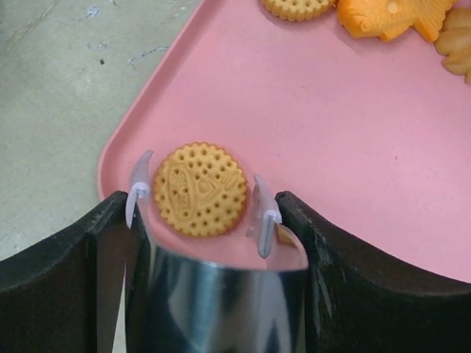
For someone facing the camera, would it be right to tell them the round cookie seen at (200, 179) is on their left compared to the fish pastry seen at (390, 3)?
no
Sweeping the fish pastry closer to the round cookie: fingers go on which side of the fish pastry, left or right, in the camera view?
right
